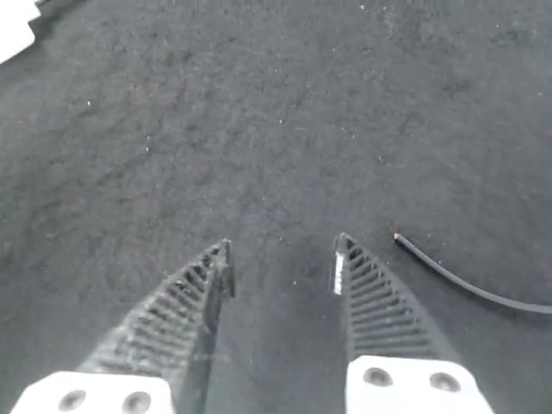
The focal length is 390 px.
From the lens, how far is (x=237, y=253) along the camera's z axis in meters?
0.16

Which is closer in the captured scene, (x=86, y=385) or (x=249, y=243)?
(x=86, y=385)

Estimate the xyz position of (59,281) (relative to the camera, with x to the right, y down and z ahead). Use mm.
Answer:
(-84, 32, 156)

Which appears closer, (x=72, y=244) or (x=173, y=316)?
(x=173, y=316)

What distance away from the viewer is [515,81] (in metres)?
0.17

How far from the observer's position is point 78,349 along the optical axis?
15.1 centimetres

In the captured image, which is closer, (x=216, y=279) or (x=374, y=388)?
(x=374, y=388)

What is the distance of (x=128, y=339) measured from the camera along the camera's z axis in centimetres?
8.8

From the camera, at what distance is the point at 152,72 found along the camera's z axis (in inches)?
6.89

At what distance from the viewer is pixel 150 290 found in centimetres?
15.5

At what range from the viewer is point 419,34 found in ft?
0.59

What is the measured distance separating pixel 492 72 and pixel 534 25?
0.110 ft

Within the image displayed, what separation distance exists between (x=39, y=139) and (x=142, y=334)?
0.12 meters

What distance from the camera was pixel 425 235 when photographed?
6.33 inches

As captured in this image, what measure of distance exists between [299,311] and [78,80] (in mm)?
138

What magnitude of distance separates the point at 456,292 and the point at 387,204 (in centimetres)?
4.3

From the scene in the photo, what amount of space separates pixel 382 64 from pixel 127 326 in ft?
0.49

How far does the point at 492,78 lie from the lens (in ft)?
0.57

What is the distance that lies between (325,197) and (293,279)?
0.04m

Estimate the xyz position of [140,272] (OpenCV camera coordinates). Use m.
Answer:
(-0.052, 0.028, 0.157)

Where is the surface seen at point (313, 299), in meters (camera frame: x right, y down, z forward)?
(0.017, 0.039, 0.155)

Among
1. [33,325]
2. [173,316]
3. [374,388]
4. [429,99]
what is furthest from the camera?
[429,99]

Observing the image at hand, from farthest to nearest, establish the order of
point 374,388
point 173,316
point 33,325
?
point 33,325
point 173,316
point 374,388
